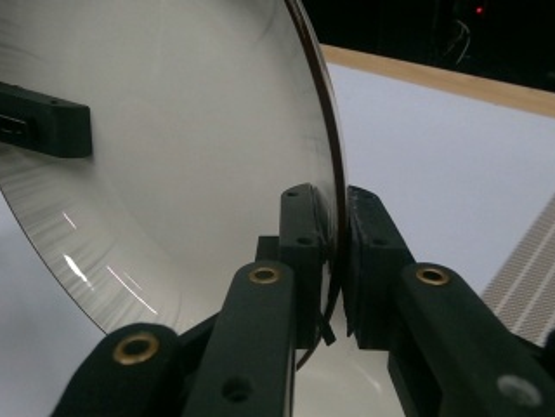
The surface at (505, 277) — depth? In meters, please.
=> 0.24 meters
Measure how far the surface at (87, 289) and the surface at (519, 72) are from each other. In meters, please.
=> 1.81 meters
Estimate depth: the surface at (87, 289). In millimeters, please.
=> 187 millimeters
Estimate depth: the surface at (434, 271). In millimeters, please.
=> 70 millimeters
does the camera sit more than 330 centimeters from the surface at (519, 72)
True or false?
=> false
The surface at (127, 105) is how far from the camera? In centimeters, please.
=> 16 centimeters
